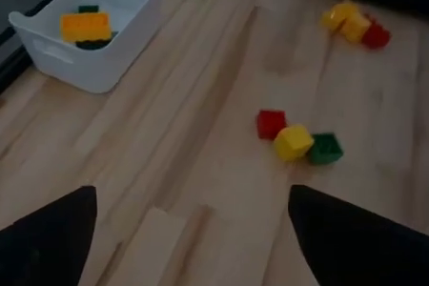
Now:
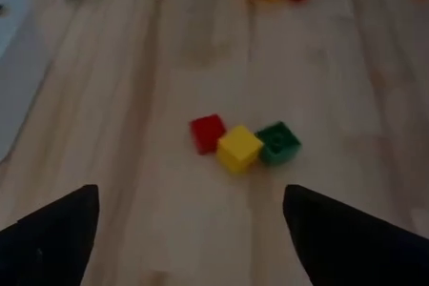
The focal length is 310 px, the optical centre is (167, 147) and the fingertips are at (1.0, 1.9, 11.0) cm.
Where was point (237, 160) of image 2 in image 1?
[291, 149]
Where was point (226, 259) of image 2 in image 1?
[260, 217]
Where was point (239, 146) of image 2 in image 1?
[296, 139]
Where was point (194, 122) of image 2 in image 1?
[263, 112]
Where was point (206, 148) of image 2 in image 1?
[266, 134]
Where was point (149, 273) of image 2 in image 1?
[202, 205]
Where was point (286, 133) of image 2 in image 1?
[334, 143]
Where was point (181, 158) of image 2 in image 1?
[244, 136]
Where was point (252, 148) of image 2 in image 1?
[306, 142]
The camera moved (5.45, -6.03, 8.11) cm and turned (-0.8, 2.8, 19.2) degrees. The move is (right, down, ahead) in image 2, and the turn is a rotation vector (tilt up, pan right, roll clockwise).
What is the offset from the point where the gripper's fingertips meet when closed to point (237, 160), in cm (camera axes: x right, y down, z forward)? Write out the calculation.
Same point in image 1: (291, 149)
Lens distortion: small
Corrected for the turn = (291, 149) rotated by (0.8, -2.8, -19.2) degrees = (267, 107)
Parallax in y = 107 - 160 = -53 px
Pixels from centre = 107 - 147 = -40 px
Depth = (focal length × move down - pixels from centre × move ahead) / parallax = (310 × (-6.03) - (-40) × 8.11) / (-53) = (-1869.3 - (-324.4)) / (-53) = -1544.9 / (-53) = 29.1 cm
Right of the camera = (x - centre x) × depth / focal length = (237 - 167) × 29.1 / 310 = 6.6 cm
Down from the camera = (y - centre y) × depth / focal length = (160 - 147) × 29.1 / 310 = 1.2 cm
From the fingertips = (right, down, depth) - fingertips = (6.6, 1.2, 29.1) - (1.0, 1.9, 11.0) = (5.6, -0.7, 18.1) cm
Is that point where the fingertips would close? no
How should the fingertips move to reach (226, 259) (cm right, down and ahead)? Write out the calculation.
Same point in image 1: (260, 217)
Lens distortion: small
Corrected for the turn = (260, 217) rotated by (0.8, -2.8, -19.2) degrees = (261, 180)
Parallax in y = 180 - 259 = -79 px
Pixels from centre = 180 - 147 = 33 px
Depth = (focal length × move down - pixels from centre × move ahead) / parallax = (310 × (-6.03) - 33 × 8.11) / (-79) = (-1869.3 - 267.63) / (-79) = -2136.93 / (-79) = 27.0 cm
Right of the camera = (x - centre x) × depth / focal length = (226 - 167) × 27.0 / 310 = 5.1 cm
Down from the camera = (y - centre y) × depth / focal length = (259 - 147) × 27.0 / 310 = 9.8 cm
From the fingertips = (right, down, depth) - fingertips = (5.1, 9.8, 27.0) - (1.0, 1.9, 11.0) = (4.1, 7.9, 16.0) cm
Is that point where the fingertips would close? no
